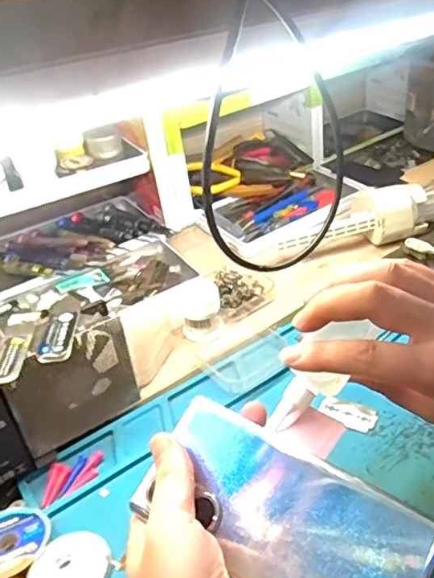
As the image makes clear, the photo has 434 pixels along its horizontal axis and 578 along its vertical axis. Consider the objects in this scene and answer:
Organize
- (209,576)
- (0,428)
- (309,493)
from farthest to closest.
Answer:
1. (0,428)
2. (309,493)
3. (209,576)

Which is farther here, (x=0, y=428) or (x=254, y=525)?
(x=0, y=428)

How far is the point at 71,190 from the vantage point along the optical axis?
1.836 feet

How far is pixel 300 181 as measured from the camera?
670 millimetres

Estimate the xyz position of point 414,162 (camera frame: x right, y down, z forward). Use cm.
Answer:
(25.9, -16.5, 70.1)

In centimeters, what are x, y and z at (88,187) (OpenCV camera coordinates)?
(-11.8, -9.7, 56.4)

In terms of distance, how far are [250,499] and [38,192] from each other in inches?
14.34

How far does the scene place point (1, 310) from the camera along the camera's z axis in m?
0.55

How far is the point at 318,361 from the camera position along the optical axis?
0.963 feet

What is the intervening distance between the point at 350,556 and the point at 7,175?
0.43 m

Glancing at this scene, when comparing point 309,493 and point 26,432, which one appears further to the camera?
point 26,432

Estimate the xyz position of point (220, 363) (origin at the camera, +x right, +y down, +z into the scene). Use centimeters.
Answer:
(0.6, 6.0, 46.0)

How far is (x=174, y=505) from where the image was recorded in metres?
0.29

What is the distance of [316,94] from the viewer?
0.66 metres

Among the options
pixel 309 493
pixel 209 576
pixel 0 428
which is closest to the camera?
pixel 209 576

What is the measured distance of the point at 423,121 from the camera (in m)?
0.70

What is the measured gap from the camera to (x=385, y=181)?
0.65 m

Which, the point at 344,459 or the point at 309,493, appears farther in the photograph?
the point at 344,459

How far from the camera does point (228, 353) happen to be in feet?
1.53

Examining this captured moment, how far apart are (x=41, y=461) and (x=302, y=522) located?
194 millimetres

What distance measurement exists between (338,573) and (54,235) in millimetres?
470

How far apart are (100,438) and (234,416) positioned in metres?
0.13

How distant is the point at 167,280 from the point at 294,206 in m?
0.18
